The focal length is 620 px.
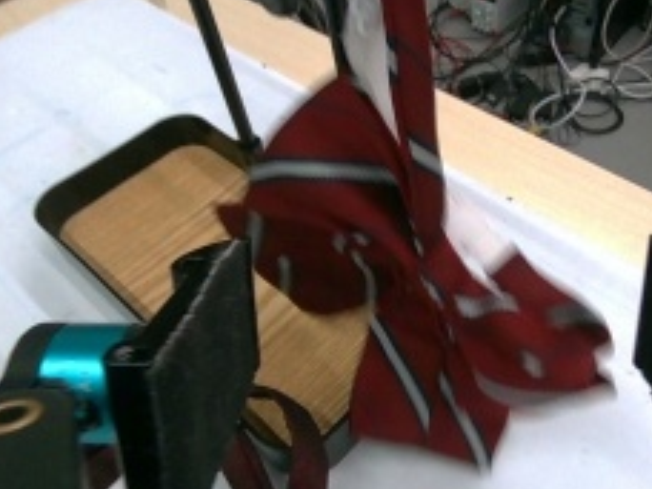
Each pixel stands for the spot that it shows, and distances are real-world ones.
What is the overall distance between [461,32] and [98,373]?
1.684m

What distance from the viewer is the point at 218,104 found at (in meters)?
0.404

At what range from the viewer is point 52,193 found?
0.323 meters

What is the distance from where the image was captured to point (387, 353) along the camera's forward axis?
22.4 centimetres

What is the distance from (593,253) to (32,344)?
0.872 ft

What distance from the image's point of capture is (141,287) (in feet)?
0.992

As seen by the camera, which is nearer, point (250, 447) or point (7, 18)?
point (250, 447)

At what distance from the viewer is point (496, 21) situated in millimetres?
1547

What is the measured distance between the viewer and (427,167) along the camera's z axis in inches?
6.41

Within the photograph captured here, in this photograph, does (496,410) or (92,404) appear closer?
(92,404)

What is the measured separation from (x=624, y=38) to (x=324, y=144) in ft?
5.042

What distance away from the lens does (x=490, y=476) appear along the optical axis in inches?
9.02

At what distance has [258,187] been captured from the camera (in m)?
0.198

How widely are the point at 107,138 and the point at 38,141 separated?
4.5 cm

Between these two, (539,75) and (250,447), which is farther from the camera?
(539,75)

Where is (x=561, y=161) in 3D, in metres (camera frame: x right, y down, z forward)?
(0.141, -0.050, 0.361)

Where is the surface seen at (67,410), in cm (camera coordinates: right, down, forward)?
(-2.7, 1.8, 6.8)
